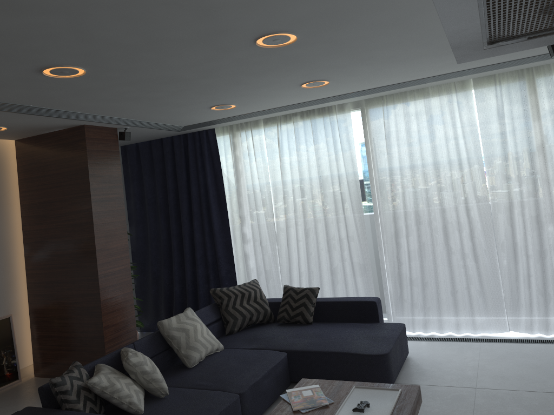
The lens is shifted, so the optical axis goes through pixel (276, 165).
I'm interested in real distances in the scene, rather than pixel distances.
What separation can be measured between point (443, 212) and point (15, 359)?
4702 mm

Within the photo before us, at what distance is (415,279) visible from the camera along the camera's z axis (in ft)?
16.6

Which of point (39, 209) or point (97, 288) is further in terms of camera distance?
point (39, 209)

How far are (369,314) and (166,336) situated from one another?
1.94m

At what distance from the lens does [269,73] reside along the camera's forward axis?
3.63m

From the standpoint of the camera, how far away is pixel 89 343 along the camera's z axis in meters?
4.75

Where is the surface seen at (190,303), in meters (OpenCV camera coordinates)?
(-1.12, 1.79, 6.16)

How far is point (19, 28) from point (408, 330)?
14.9 feet

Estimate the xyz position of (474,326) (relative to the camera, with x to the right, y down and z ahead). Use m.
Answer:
(1.98, 1.62, 4.77)

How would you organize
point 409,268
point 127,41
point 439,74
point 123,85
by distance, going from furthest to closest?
point 409,268, point 439,74, point 123,85, point 127,41

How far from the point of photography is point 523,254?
4.62 metres

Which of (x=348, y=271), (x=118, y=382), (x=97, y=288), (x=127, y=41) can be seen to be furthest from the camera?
(x=348, y=271)

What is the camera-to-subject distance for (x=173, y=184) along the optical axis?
634 centimetres

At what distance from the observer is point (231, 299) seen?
484 centimetres

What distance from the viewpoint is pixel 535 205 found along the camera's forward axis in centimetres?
454

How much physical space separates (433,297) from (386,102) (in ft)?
6.94

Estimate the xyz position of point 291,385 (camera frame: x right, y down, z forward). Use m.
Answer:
(0.13, 1.88, 4.07)

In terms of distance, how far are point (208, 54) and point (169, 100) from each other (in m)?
1.29

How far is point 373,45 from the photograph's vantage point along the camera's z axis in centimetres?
322

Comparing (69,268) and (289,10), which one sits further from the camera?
(69,268)

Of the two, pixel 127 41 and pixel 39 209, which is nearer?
pixel 127 41

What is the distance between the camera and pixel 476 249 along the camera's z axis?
4761 mm

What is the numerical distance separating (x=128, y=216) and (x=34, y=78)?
3.82 metres
